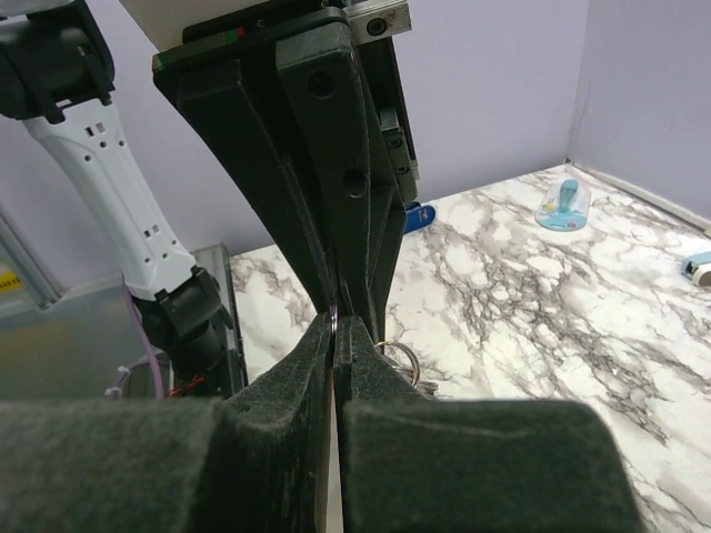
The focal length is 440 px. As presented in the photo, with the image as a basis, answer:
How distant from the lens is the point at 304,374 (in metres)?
0.091

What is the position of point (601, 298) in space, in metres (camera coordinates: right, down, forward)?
(0.326, 0.039, 0.580)

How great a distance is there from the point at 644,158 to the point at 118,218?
0.833 metres

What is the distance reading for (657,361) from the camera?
0.491m

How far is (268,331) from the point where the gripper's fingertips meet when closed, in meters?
0.483

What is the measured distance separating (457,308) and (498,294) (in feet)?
0.208

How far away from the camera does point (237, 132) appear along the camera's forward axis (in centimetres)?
13.0

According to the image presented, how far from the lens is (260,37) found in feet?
0.390

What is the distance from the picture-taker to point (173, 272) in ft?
1.519

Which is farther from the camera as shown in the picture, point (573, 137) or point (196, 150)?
point (573, 137)

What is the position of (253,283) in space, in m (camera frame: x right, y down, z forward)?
(-0.167, 0.024, 0.706)

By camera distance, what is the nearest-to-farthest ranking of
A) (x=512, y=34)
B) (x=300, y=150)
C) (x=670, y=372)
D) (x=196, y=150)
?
(x=300, y=150) → (x=670, y=372) → (x=196, y=150) → (x=512, y=34)

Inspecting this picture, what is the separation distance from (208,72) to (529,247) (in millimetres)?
648

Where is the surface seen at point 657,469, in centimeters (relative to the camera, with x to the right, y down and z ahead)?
(27.6, 18.5, 39.8)

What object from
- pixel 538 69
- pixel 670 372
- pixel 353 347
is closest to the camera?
pixel 353 347

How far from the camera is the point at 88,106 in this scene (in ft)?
1.228

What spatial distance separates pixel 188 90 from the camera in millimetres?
122

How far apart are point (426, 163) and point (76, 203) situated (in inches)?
24.02

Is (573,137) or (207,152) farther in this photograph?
(573,137)

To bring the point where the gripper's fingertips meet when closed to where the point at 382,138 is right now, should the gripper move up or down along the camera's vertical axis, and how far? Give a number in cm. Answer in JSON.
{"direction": "up", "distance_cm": 6.6}

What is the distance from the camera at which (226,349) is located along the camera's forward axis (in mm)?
576

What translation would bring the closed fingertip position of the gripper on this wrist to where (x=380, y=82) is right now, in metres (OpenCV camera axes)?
(0.015, -0.087, 0.012)

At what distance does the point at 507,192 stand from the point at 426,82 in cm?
25.5

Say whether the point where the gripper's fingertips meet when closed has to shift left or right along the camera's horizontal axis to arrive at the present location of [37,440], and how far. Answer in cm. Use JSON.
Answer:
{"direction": "left", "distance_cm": 1.7}

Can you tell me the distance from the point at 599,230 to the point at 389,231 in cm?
62.9

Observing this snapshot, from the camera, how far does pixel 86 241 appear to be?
2.389 feet
